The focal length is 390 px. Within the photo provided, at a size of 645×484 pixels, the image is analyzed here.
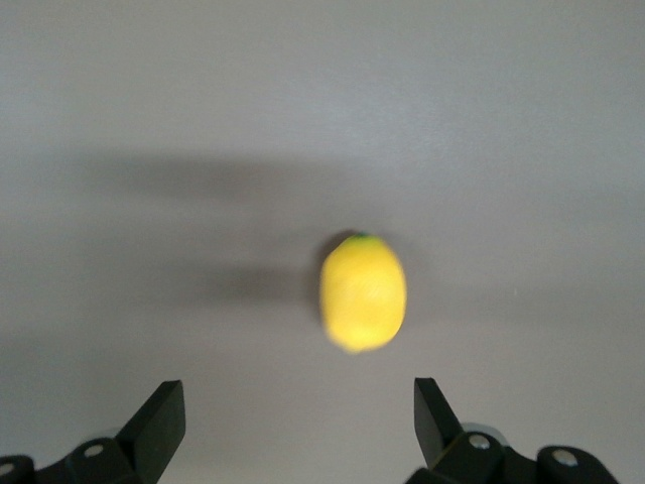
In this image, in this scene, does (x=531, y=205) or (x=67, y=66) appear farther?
(x=531, y=205)

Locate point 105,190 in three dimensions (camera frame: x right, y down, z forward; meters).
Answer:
(-0.167, -0.041, 0.294)

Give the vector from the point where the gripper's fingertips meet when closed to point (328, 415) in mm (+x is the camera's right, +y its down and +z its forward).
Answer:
(13, 96, 187)

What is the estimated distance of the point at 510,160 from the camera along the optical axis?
30.2 cm

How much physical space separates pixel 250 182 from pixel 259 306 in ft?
0.33

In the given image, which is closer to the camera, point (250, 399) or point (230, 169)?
point (230, 169)

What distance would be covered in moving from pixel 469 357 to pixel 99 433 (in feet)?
1.10

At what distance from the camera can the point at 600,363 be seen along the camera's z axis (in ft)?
1.15

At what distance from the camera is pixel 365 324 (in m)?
0.27

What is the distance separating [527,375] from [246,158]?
309 mm

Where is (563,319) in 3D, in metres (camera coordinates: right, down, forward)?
(0.208, 0.066, 0.338)

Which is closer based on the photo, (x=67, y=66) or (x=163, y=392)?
(x=163, y=392)

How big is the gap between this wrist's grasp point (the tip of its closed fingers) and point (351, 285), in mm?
106

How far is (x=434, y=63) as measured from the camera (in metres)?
0.28

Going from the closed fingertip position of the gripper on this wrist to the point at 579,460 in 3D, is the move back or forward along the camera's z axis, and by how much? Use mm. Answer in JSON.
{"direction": "back", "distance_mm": 71}

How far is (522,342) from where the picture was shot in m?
0.34

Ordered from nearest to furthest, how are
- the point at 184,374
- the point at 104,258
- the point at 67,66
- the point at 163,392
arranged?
the point at 163,392 → the point at 67,66 → the point at 104,258 → the point at 184,374

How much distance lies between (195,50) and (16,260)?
0.706 feet

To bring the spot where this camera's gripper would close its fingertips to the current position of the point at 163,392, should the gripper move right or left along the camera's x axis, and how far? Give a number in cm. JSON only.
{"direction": "left", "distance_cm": 4.6}

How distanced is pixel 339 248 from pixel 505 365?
0.20 m

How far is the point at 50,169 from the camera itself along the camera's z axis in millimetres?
289

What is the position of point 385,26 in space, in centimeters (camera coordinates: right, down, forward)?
(4.3, -15.4, 27.5)

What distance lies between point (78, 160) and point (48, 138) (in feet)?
0.08

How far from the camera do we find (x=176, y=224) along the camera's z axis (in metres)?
0.30

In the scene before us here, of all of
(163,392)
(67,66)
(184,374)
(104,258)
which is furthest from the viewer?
(184,374)

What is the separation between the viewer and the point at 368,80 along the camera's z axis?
28.4 centimetres

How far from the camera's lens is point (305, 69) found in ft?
0.92
